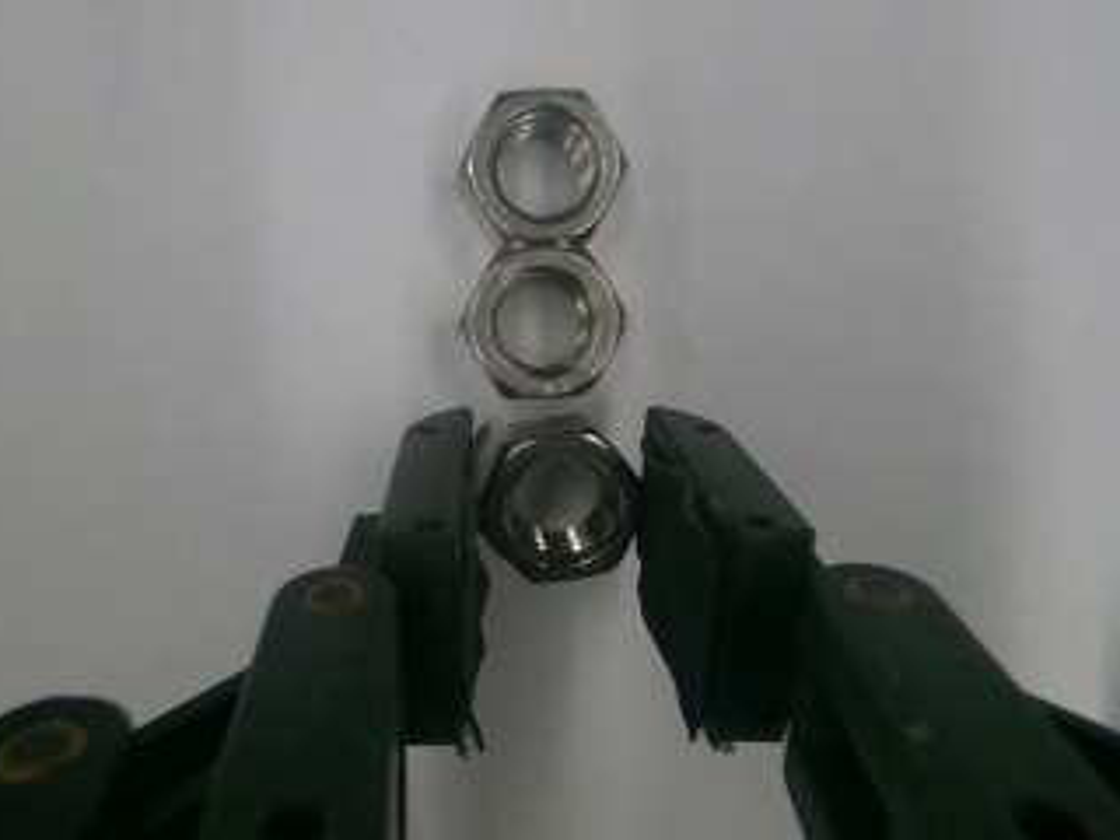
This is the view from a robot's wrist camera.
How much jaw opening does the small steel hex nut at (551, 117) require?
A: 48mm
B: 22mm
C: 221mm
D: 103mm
B
